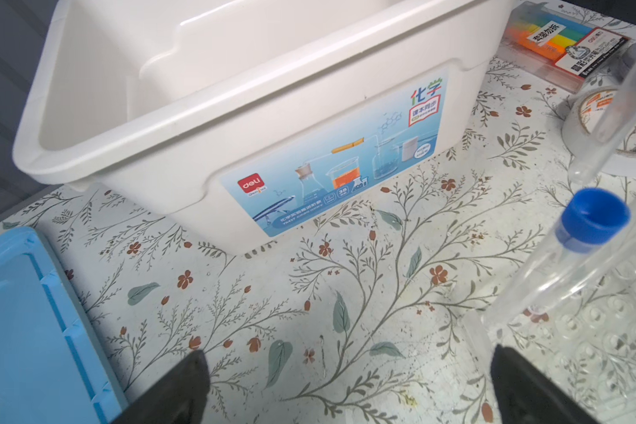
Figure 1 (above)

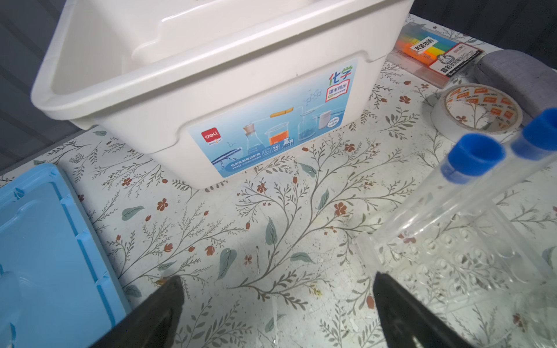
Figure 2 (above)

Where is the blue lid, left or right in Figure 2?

right

